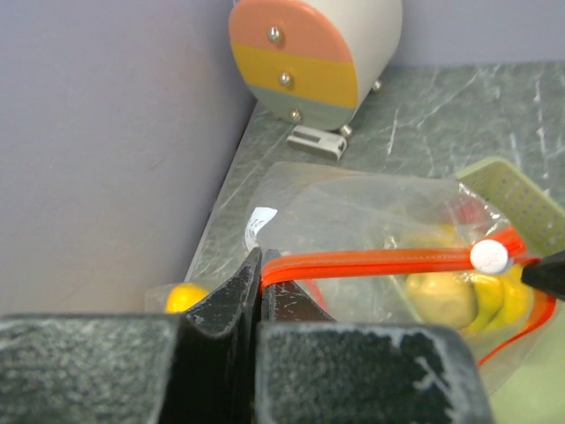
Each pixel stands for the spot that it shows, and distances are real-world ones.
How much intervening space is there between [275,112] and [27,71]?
0.40 meters

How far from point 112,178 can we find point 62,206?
0.242ft

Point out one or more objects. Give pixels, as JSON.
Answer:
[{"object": "zipper", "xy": [371, 263]}]

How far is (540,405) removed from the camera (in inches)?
14.52

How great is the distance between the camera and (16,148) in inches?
12.80

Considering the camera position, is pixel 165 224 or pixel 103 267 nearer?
pixel 103 267

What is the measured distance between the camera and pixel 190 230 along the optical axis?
0.60 m

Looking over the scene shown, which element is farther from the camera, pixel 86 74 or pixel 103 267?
pixel 103 267

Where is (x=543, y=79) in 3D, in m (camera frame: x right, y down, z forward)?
(0.446, -0.231, 0.583)

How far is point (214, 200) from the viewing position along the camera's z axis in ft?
2.17

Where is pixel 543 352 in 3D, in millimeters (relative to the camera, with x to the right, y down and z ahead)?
(299, 158, 390)

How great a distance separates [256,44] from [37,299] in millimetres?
443

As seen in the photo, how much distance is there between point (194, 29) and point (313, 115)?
0.776ft

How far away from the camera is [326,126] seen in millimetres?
601

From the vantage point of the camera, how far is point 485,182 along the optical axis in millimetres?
466

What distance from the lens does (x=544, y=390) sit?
1.226ft

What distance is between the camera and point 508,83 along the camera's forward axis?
597 millimetres
